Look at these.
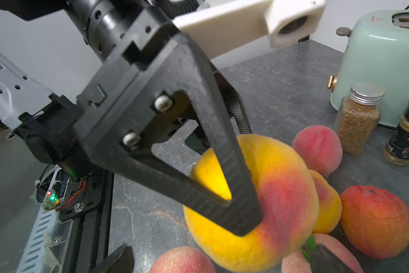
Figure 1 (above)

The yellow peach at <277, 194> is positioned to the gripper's right.
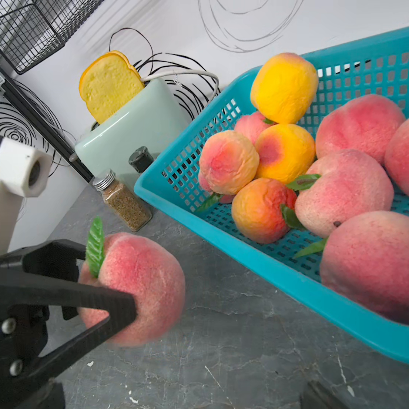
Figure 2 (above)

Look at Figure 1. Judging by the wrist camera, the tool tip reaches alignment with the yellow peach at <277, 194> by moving up.
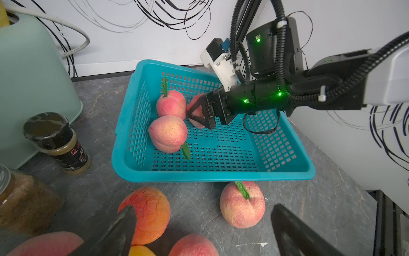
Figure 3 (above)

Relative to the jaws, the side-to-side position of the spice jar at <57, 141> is 18 centimetres left.
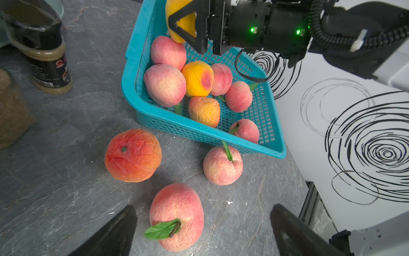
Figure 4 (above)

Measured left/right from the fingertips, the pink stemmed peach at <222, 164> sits 3 centimetres right.
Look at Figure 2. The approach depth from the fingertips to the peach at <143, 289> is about 5 centimetres.
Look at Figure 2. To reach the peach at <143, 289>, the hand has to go left.
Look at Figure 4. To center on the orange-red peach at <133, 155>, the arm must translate left.
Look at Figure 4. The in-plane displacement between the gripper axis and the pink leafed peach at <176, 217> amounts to 3 centimetres left and 9 centimetres down.
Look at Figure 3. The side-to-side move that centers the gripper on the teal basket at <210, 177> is 1 centimetre right.
